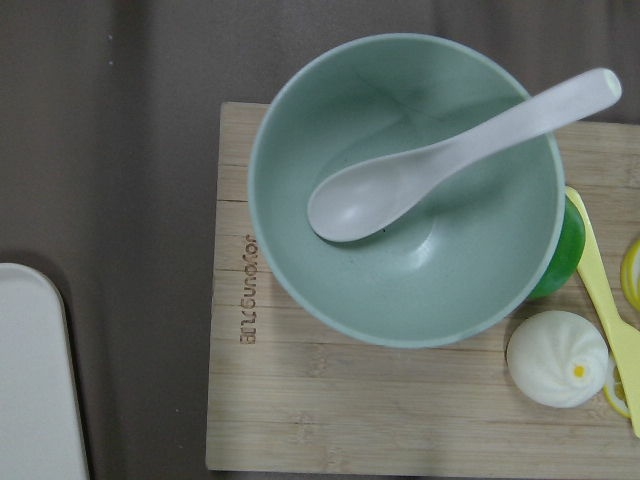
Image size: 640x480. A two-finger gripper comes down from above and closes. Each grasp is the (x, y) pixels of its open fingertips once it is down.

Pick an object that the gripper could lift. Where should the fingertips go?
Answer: [[520, 409], [575, 297]]

